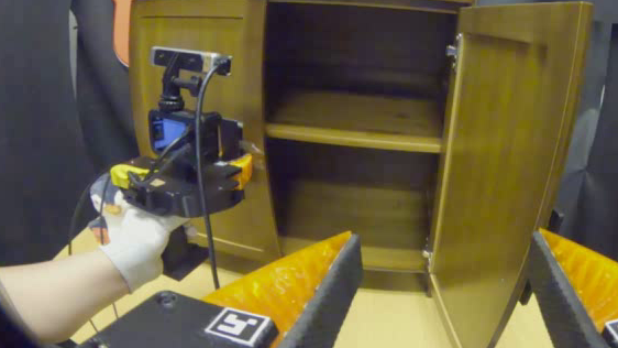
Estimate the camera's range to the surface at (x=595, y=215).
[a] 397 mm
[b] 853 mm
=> b
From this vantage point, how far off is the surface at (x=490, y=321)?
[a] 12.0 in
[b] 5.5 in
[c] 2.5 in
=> a
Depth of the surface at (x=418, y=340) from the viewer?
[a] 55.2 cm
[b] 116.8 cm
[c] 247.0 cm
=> a
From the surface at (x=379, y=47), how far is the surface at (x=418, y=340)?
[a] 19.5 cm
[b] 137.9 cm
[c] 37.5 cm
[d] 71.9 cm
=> d
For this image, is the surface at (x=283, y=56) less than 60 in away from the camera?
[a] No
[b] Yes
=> b
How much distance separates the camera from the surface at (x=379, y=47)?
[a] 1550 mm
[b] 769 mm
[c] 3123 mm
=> b
